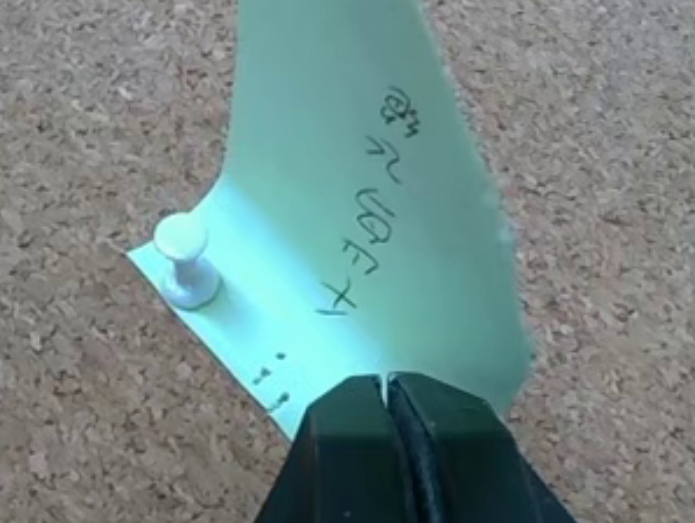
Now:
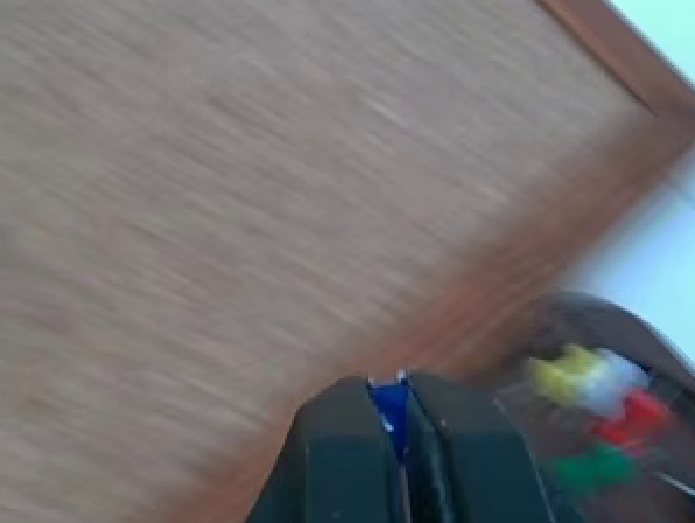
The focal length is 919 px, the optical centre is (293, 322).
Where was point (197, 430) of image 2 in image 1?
out of view
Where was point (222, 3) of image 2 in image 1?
out of view
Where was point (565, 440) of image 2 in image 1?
out of view
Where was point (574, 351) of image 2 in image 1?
out of view
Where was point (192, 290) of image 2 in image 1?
out of view
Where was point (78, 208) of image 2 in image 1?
[606, 464]
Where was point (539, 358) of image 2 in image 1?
out of view
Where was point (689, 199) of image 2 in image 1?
out of view
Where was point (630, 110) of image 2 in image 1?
out of view
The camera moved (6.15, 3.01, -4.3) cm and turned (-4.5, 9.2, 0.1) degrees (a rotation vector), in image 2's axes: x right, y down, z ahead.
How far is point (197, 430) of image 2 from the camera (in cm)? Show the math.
Same point in image 1: out of view, so can't triangulate
Depth ≈ 16.0 cm
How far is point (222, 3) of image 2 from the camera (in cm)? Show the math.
Same point in image 1: out of view, so can't triangulate
Depth ≈ 20.1 cm
